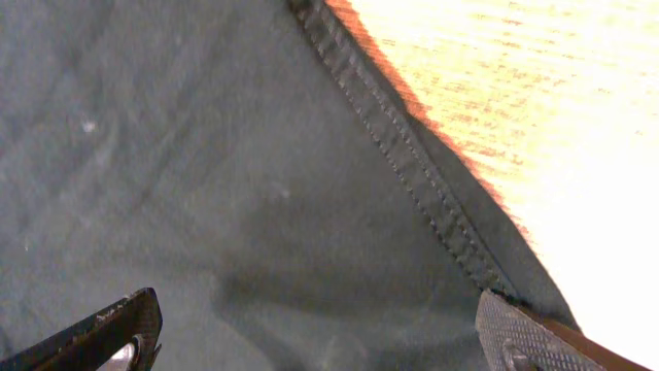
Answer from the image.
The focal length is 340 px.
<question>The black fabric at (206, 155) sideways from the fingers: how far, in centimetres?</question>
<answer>Just about 4.1 cm to the left.</answer>
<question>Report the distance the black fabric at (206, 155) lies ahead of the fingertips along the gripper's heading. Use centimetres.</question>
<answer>Roughly 3.5 cm ahead of the tips.</answer>
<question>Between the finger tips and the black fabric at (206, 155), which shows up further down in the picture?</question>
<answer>In the picture, the finger tips appear further down.</answer>
